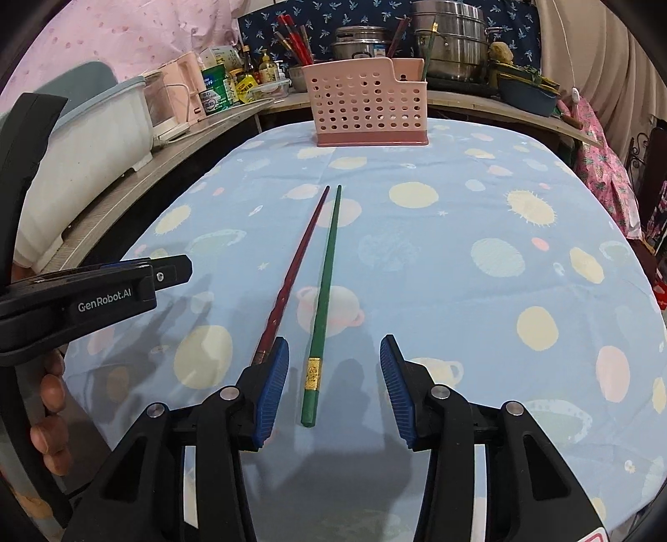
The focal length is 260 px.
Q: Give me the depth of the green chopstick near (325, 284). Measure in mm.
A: 185
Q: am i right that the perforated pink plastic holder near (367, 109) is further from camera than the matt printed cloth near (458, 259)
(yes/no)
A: Yes
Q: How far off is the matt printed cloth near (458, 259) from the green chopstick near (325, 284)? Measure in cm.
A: 10.4
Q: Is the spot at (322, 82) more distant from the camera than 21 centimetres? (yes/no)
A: Yes
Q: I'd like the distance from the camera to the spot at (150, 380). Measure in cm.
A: 14.7
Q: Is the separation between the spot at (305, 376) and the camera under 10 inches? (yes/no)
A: Yes
